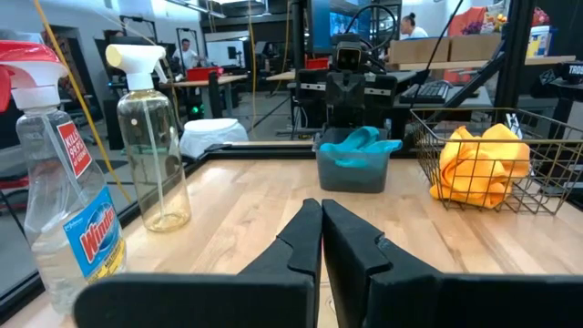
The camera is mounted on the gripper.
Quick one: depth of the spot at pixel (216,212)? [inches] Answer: 20
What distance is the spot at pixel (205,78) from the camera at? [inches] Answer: 193
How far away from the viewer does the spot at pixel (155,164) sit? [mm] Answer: 427
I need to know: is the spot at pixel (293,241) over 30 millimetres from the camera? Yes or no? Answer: yes
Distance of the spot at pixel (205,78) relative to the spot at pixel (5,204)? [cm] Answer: 315
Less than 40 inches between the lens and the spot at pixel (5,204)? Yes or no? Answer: no
